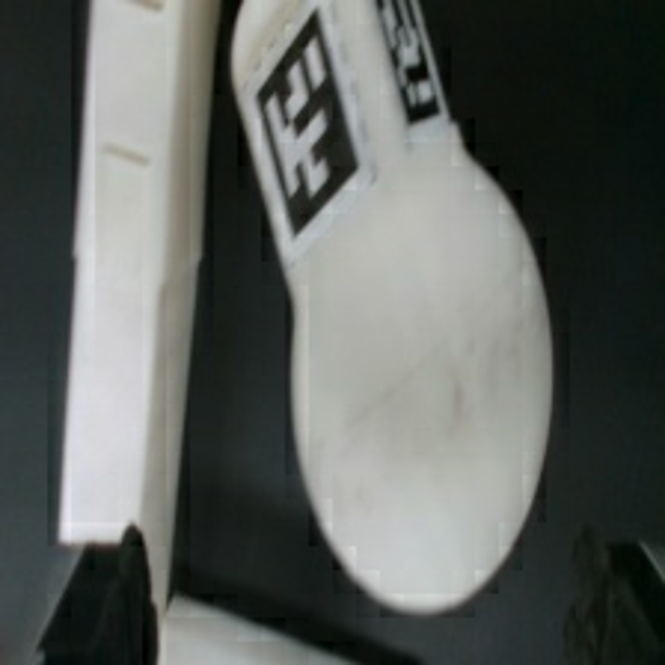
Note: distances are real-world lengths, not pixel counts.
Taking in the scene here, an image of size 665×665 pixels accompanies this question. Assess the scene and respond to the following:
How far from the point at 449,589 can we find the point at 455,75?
0.08 meters

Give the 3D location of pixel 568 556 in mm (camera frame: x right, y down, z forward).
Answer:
(74, 41, 150)

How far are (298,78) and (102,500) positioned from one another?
77mm

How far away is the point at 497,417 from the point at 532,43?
76 millimetres

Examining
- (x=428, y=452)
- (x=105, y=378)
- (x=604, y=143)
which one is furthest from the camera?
(x=604, y=143)

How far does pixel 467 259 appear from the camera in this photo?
0.290 ft

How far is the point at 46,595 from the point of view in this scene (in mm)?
157

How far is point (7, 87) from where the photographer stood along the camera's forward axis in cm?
14.1

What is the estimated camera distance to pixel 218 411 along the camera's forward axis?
14.8cm

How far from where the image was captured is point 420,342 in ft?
0.28

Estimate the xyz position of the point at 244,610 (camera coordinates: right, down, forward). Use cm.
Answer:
(-3.0, 5.2, 15.5)

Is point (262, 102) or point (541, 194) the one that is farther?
point (541, 194)

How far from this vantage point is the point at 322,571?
0.503 feet

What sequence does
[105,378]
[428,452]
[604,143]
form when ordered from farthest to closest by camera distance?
[604,143] > [105,378] > [428,452]

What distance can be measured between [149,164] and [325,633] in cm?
9.9

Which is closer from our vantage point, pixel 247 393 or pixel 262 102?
pixel 262 102

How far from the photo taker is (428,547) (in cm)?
9.1

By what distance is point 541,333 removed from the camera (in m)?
0.10

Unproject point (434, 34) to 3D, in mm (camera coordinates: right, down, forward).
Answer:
(28, -47, 134)

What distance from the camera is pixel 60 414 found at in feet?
0.49

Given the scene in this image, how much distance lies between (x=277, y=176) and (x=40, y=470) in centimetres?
10.6

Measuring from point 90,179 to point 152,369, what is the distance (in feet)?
0.10

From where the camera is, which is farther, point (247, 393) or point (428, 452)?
point (247, 393)
